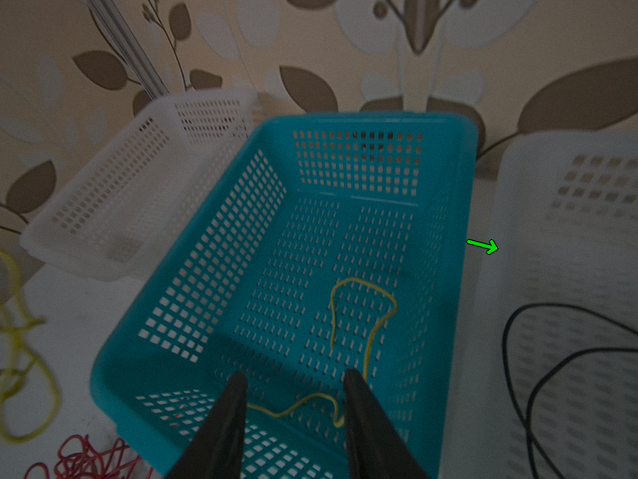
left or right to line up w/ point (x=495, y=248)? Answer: right
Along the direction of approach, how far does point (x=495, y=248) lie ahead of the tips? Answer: 10.0 centimeters
